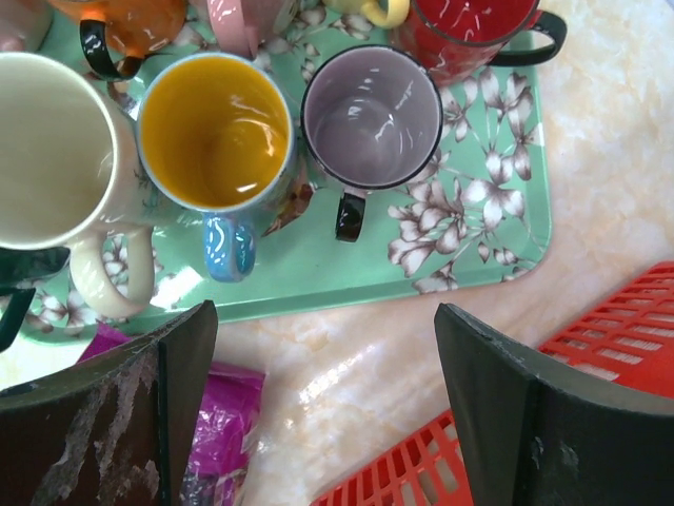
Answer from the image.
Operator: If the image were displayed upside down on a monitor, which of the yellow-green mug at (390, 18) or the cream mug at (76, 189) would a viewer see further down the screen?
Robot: the yellow-green mug
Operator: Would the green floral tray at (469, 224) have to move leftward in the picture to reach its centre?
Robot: yes
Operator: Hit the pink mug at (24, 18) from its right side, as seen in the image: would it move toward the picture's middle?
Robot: no
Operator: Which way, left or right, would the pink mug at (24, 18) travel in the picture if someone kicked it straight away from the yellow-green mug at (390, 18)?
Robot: left
